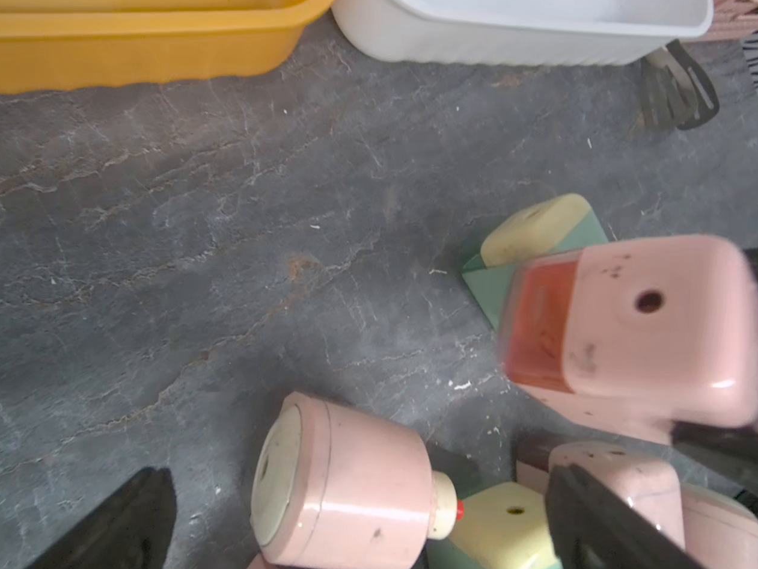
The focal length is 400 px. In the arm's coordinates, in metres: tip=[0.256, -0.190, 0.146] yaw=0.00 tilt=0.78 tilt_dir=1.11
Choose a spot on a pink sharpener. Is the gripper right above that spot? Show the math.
Pink sharpener: at (351, 500)
Going straight down, the gripper lands at: (288, 430)
Error right in the picture ≈ 0.020 m
Error up in the picture ≈ -0.021 m
Picture right, in the arm's axes = (cos(yaw), sin(yaw)) = (cos(0.00), sin(0.00)) = (1.000, 0.000)
Picture up, in the arm's axes = (-sin(yaw), cos(yaw)) = (0.000, 1.000)
Move = error right * picture right + error up * picture up = 0.020 * (1.000, 0.000) + (-0.021) * (0.000, 1.000) = (0.020, -0.021) m
Goal = tip + move = (0.256, -0.190) + (0.020, -0.021) = (0.276, -0.211) m
Length of the move = sqrt(0.020^2 + (-0.021)^2) = 0.029 m
Lined up (within 0.02 m)? 0.029 >= 0.02, so no
